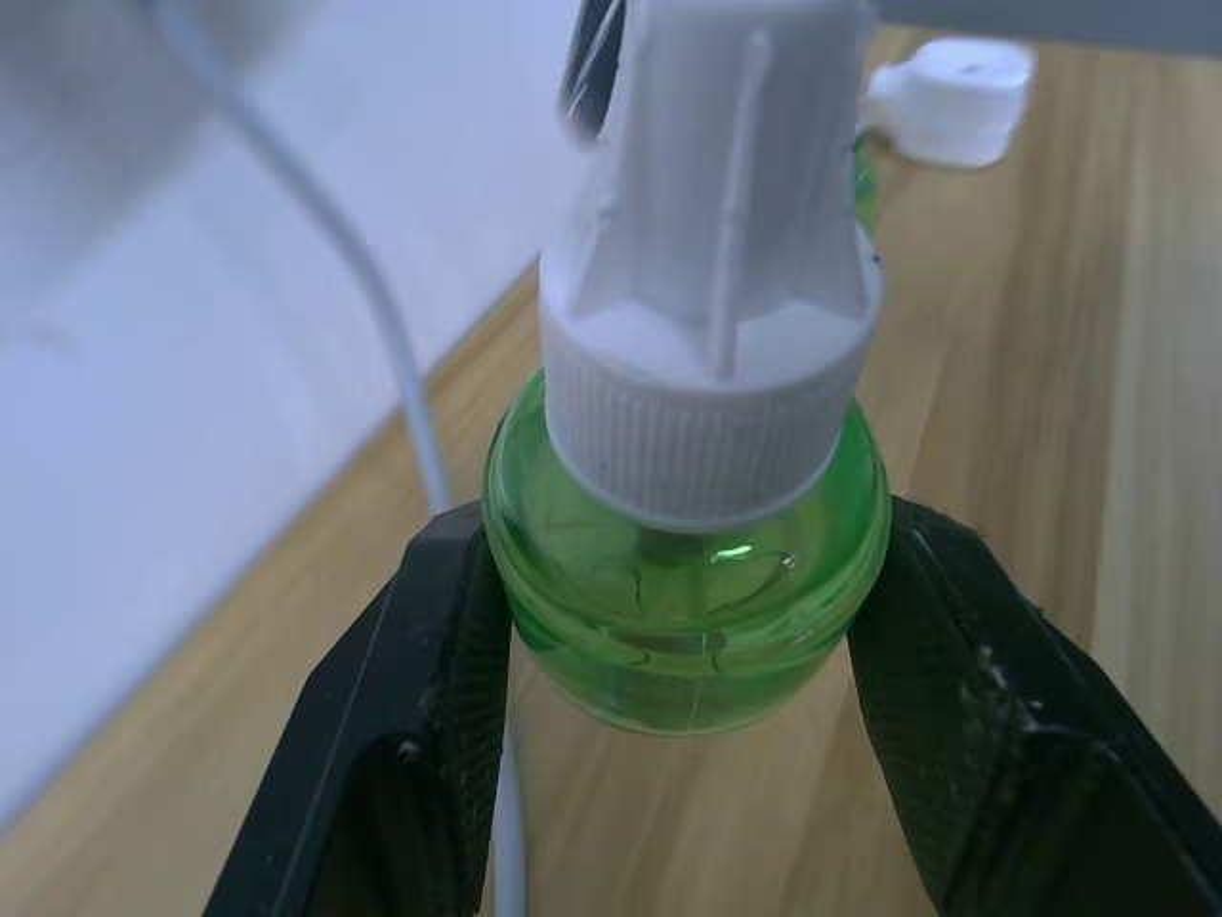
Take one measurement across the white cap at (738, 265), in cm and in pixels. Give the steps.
Real size ≈ 2.6 cm
Endpoints: (541, 265), (875, 265)
Apparent size = 875 − 541 = 334 px
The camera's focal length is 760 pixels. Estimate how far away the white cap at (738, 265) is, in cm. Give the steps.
Distance from the camera = focal length × real size ÷ apparent size = 760 × 2.6 ÷ 334 = 5.9 cm
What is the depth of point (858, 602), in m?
0.074
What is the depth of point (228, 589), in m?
0.233
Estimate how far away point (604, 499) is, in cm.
6.4
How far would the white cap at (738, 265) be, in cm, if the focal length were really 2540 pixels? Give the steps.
Distance from the camera = focal length × real size ÷ apparent size = 2540 × 2.6 ÷ 334 = 19.8 cm
